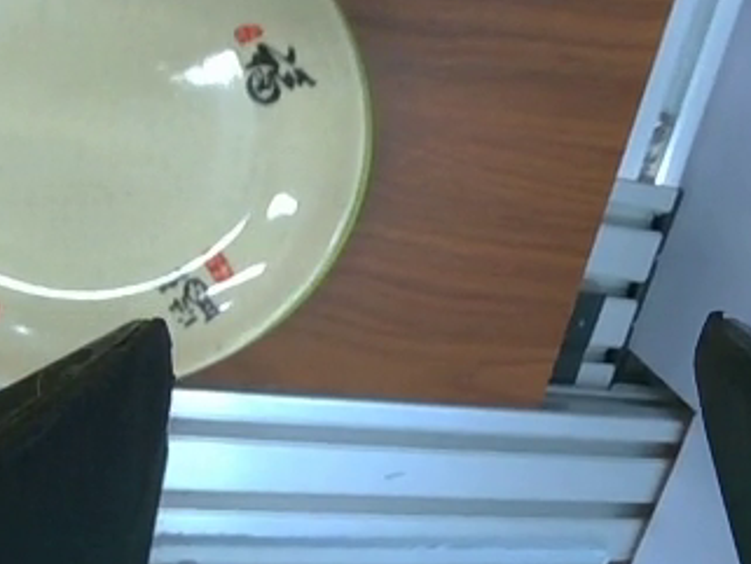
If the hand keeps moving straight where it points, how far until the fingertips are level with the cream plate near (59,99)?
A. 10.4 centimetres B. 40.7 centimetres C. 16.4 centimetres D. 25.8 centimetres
A. 10.4 centimetres
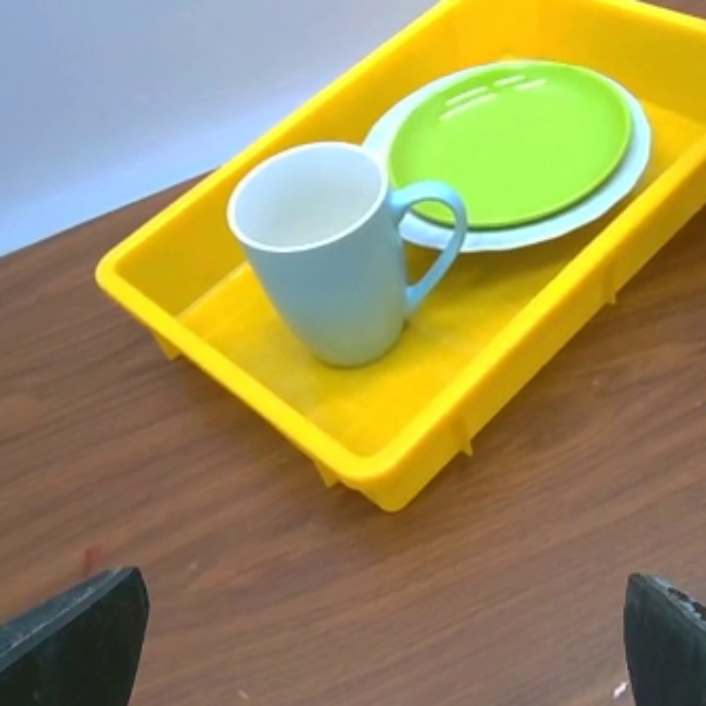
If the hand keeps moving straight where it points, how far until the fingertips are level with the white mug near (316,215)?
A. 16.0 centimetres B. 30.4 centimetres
B. 30.4 centimetres
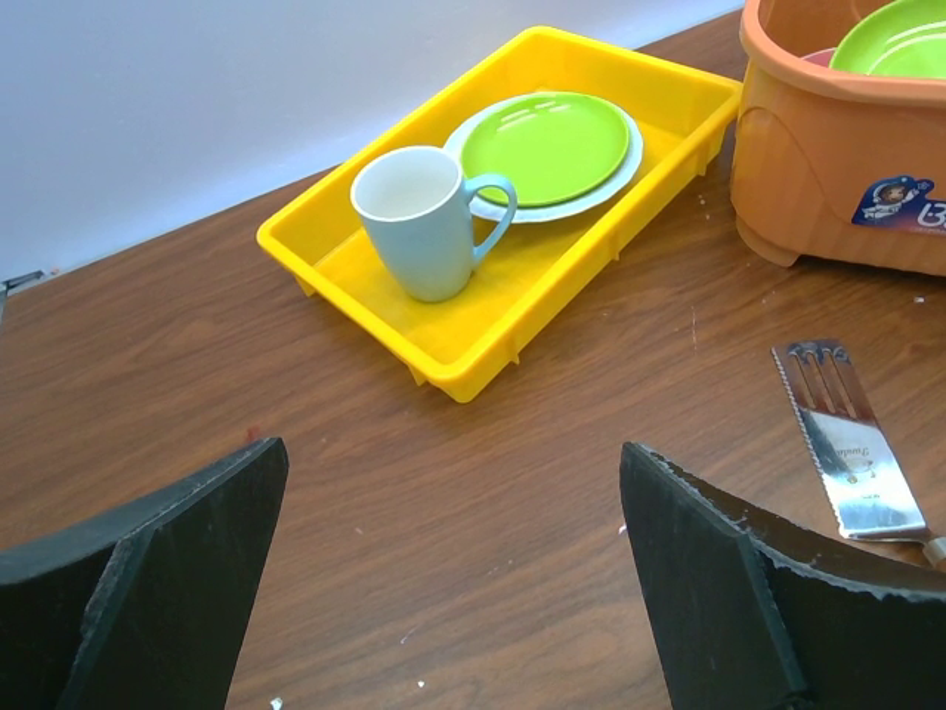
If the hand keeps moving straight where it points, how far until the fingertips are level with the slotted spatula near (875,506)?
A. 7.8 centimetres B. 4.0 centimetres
A. 7.8 centimetres
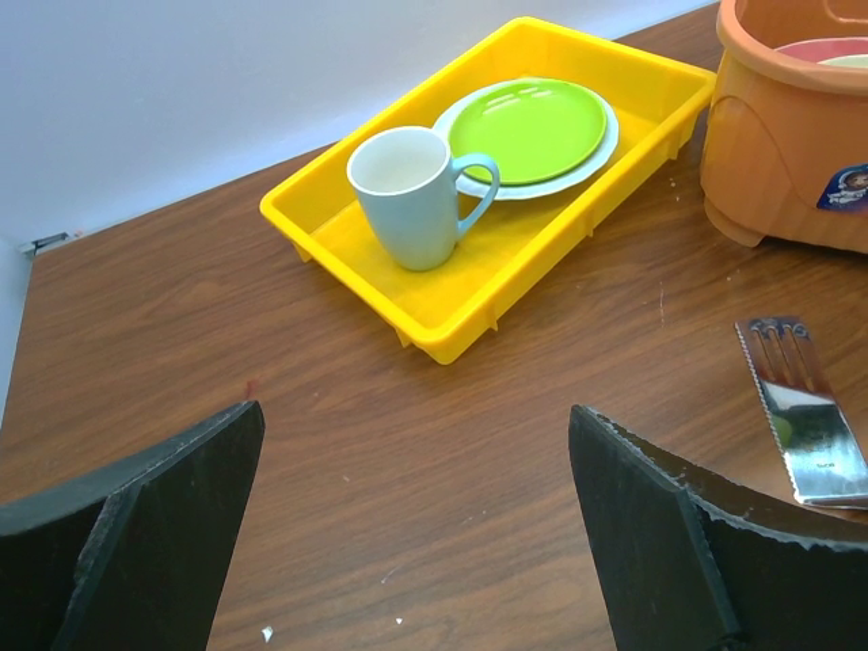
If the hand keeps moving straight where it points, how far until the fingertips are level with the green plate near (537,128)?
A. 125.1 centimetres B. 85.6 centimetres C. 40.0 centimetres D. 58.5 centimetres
C. 40.0 centimetres
